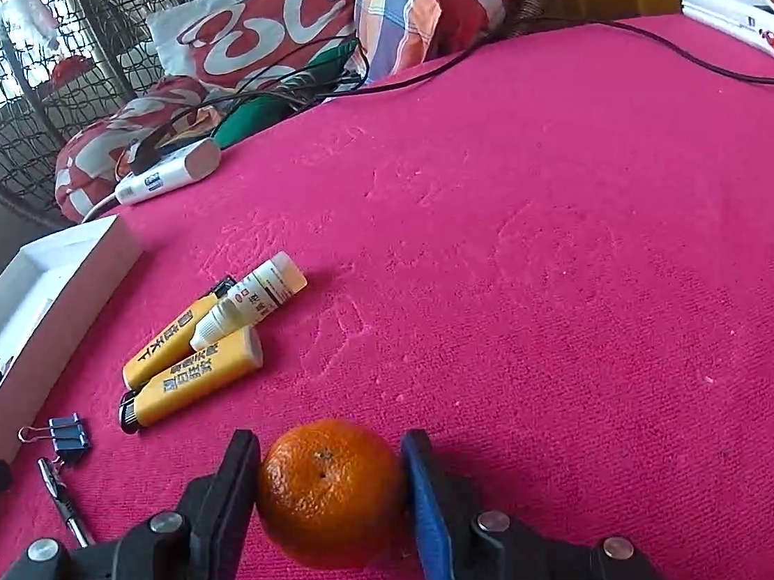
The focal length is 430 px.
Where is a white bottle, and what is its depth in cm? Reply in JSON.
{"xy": [277, 280], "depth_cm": 19.3}
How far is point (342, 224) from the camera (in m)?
0.23
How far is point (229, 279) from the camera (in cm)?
22.0
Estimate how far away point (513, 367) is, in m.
0.13
